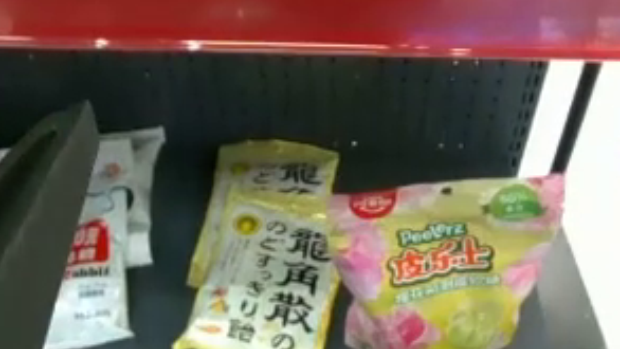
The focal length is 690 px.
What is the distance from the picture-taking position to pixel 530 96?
0.740m

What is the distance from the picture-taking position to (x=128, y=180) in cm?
70.0

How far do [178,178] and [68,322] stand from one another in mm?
201

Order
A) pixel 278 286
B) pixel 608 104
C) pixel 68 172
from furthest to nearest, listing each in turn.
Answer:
pixel 608 104
pixel 278 286
pixel 68 172

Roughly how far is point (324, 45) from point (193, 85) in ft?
1.546

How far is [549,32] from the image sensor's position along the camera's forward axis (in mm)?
294

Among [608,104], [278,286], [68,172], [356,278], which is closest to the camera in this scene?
[68,172]

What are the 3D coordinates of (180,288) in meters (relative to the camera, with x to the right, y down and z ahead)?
(-0.122, 0.109, 0.668)

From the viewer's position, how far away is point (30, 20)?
30.0 centimetres

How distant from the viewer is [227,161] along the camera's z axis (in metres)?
0.769

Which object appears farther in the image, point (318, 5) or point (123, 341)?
point (123, 341)

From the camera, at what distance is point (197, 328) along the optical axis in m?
0.621

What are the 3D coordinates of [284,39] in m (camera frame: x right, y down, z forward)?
(-0.011, -0.058, 0.295)

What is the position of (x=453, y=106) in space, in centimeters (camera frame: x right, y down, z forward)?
(15.6, -7.3, 75.4)

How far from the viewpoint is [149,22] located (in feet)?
0.969

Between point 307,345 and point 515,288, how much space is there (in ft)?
0.604

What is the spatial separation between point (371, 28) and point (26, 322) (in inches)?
8.77

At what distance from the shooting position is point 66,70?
73.9 cm

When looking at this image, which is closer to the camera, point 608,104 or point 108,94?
point 108,94

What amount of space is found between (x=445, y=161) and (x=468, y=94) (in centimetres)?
9.7

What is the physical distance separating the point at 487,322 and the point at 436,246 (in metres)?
0.094

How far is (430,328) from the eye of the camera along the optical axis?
0.565m

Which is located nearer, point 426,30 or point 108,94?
point 426,30
